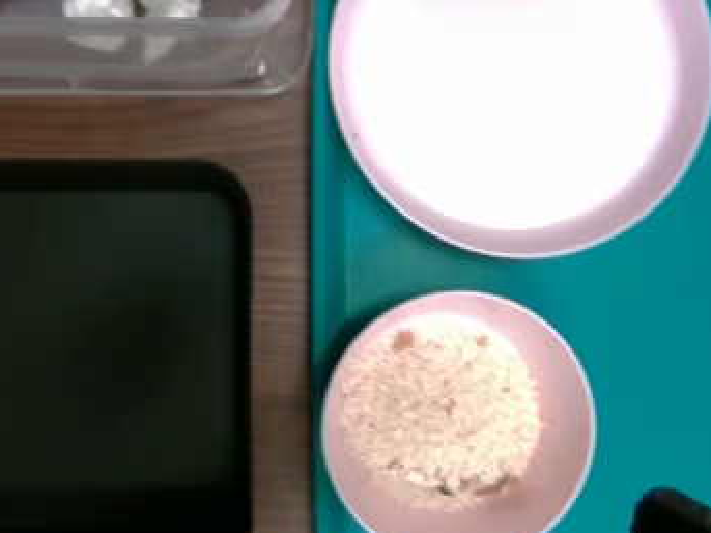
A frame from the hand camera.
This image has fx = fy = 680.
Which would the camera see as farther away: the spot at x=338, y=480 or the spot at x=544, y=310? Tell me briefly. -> The spot at x=544, y=310 is the more distant one.
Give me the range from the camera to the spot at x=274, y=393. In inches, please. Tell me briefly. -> 13.2 inches or so.
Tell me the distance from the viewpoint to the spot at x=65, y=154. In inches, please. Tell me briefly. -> 12.8 inches.
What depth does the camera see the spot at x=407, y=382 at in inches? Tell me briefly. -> 13.0 inches.
